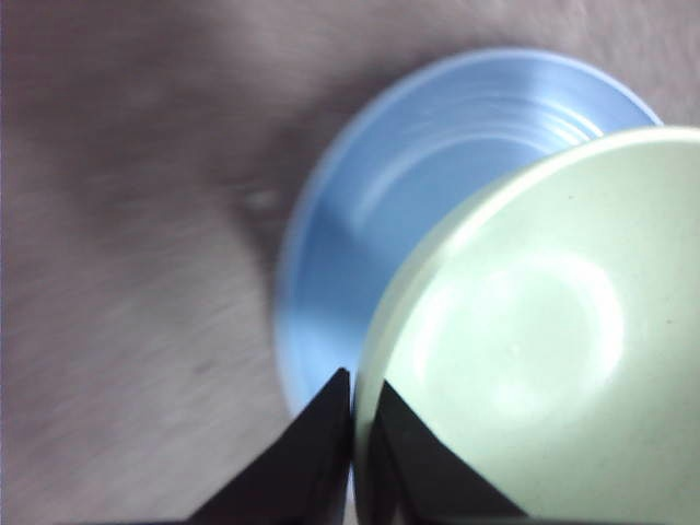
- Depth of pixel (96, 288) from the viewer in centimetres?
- 18.6 cm from the camera.
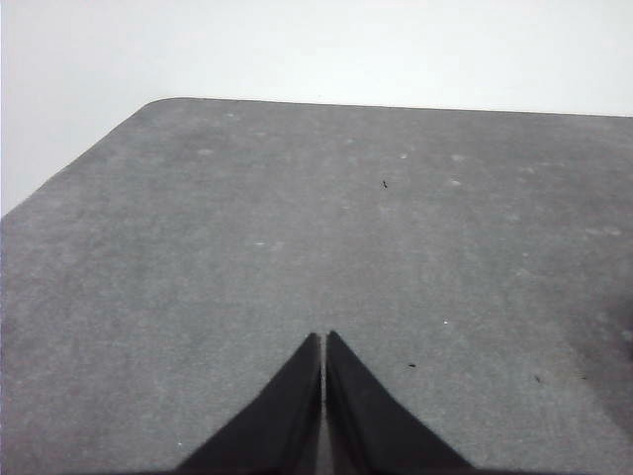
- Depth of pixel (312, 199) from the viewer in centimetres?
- 44.3 cm from the camera.
